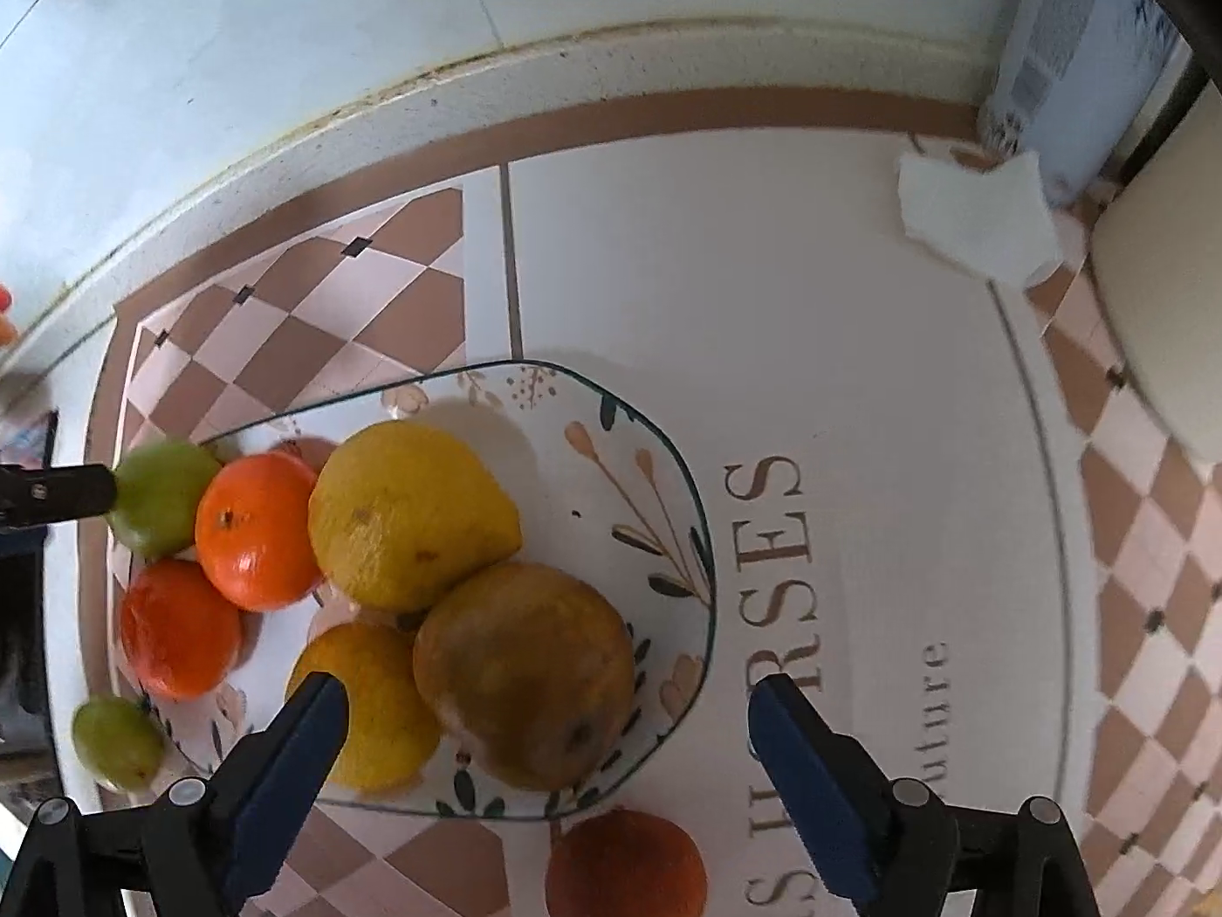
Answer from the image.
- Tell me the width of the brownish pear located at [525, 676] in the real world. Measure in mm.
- About 52 mm
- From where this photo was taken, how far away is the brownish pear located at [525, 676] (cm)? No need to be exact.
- About 12 cm
